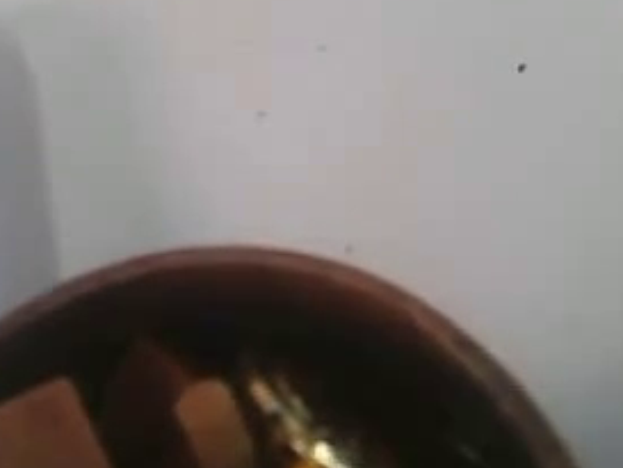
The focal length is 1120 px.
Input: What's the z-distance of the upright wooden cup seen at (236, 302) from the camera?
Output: Around 10.7 centimetres.
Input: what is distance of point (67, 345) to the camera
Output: 10.9 centimetres, roughly.
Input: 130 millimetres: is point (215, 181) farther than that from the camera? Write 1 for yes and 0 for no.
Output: 1
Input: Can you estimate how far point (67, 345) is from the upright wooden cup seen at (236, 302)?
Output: I'd say 1.7 centimetres.
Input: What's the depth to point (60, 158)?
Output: Maybe 22.3 centimetres.
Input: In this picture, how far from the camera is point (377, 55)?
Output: Point (377, 55) sits about 22.2 centimetres away.
